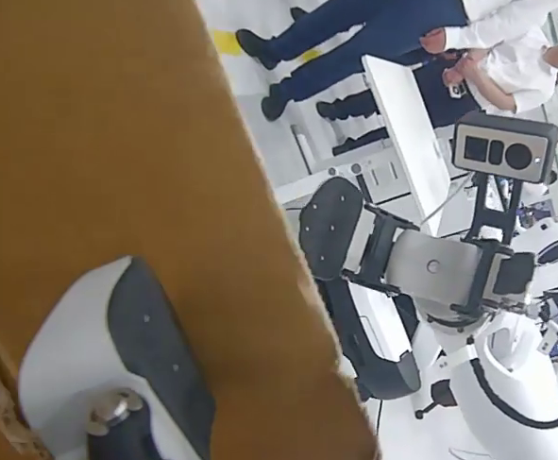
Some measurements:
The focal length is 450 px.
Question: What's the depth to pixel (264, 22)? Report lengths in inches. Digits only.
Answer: 96.0

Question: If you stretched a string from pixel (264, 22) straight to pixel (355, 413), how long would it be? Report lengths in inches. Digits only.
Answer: 101.2

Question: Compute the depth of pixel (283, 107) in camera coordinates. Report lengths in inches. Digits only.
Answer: 86.1

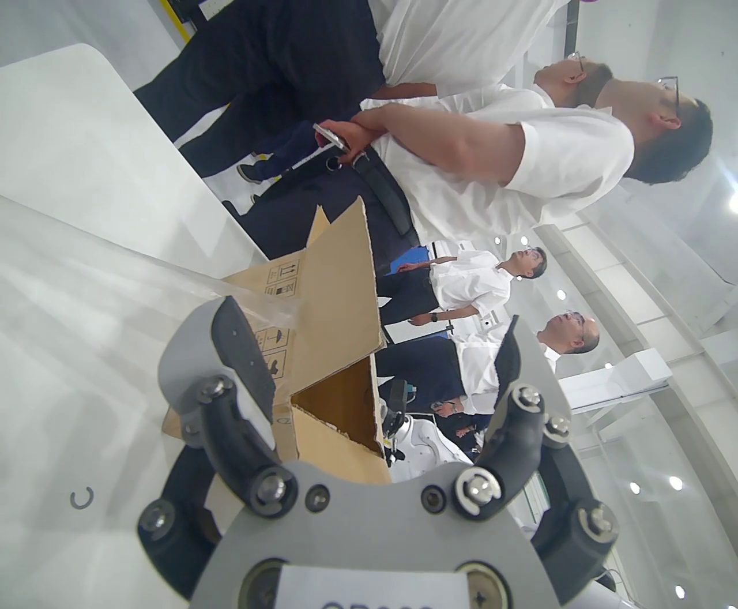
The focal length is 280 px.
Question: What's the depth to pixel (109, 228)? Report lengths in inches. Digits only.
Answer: 11.6

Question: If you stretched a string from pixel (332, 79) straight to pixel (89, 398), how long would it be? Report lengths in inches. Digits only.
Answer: 31.2

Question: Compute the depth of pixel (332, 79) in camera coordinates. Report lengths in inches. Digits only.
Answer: 26.1

